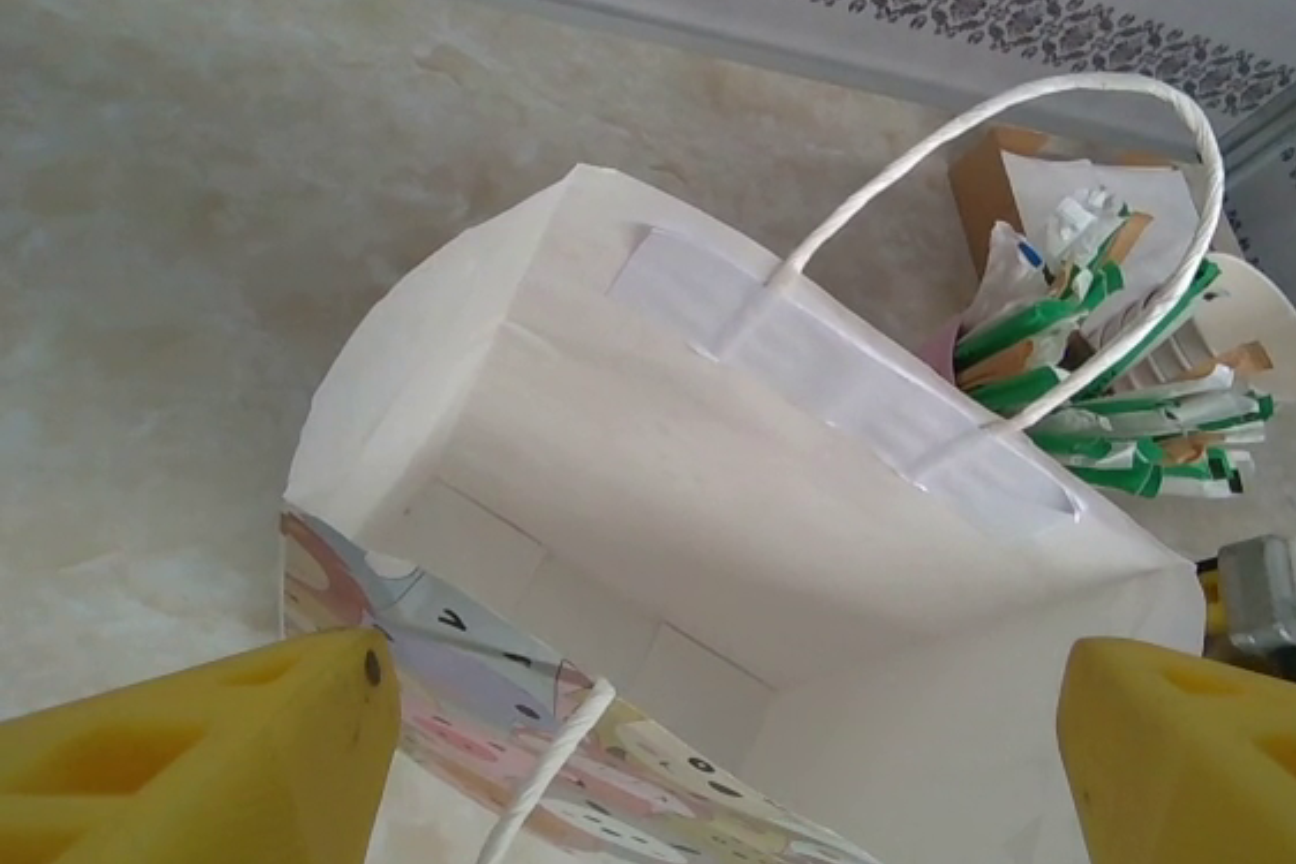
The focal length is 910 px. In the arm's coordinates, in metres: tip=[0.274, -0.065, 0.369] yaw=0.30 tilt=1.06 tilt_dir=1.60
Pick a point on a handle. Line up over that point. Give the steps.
Handle: pixel (1114, 84)
Going straight down, the gripper lands at: (538, 759)
Gap right in the picture ~ 0.116 m
Gap up in the picture ~ 0.157 m
Picture right, in the arm's axes = (cos(yaw), sin(yaw)) = (cos(0.30), sin(0.30)) = (0.955, 0.296)
Picture up, in the arm's axes = (-sin(yaw), cos(yaw)) = (-0.296, 0.955)
Move = gap right * picture right + gap up * picture up = 0.116 * (0.955, 0.296) + 0.157 * (-0.296, 0.955) = (0.064, 0.184) m
Target = tip + move = (0.274, -0.065) + (0.064, 0.184) = (0.338, 0.119) m
Length of the move = sqrt(0.064**2 + 0.184**2) = 0.195 m
Lined up before the move (within 0.02 m)? 0.195 >= 0.02, so no
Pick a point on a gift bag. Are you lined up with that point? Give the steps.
Gift bag: pixel (729, 597)
Going straight down, the gripper lands at: (538, 759)
Gap right in the picture ~ 0.135 m
Gap up in the picture ~ 0.098 m
Picture right, in the arm's axes = (cos(yaw), sin(yaw)) = (cos(0.30), sin(0.30)) = (0.955, 0.296)
Picture up, in the arm's axes = (-sin(yaw), cos(yaw)) = (-0.296, 0.955)
Move = gap right * picture right + gap up * picture up = 0.135 * (0.955, 0.296) + 0.098 * (-0.296, 0.955) = (0.100, 0.134) m
Target = tip + move = (0.274, -0.065) + (0.100, 0.134) = (0.374, 0.069) m
Length of the move = sqrt(0.100**2 + 0.134**2) = 0.167 m
Lined up (within 0.02 m)? 0.167 >= 0.02, so no
